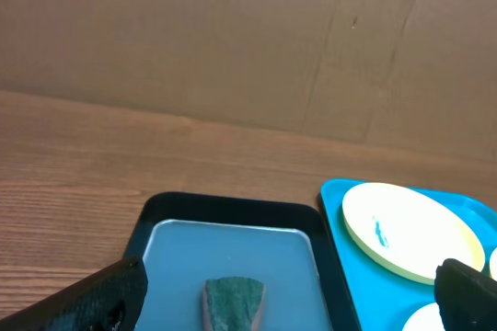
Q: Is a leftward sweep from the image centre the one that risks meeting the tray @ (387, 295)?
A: No.
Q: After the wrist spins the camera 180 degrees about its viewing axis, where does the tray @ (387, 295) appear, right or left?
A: Left.
